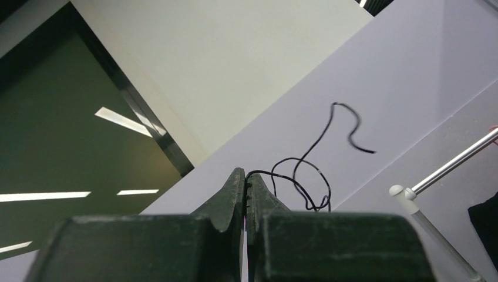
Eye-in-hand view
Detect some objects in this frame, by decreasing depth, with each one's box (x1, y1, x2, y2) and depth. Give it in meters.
silver metal pipe frame: [412, 210, 486, 282]; 0.512 m
silver metal pipe frame: [411, 129, 498, 195]; 0.486 m

